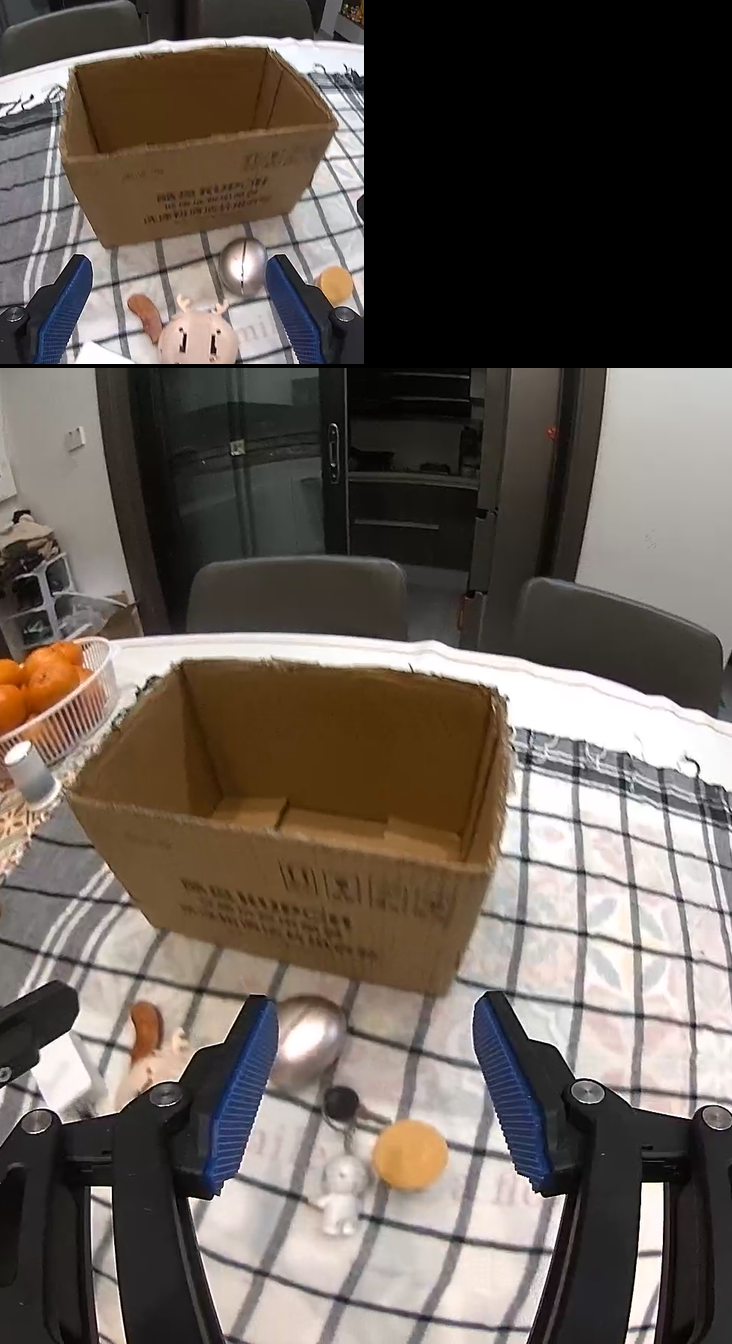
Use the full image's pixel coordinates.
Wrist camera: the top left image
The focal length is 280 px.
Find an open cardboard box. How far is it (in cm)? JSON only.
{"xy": [196, 145], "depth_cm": 19.4}
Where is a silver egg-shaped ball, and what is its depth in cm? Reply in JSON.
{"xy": [242, 266], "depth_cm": 26.2}
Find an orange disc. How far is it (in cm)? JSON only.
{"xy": [335, 282], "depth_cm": 23.6}
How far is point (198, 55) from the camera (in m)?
0.286
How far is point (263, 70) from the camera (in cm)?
31.5
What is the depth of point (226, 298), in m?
0.270
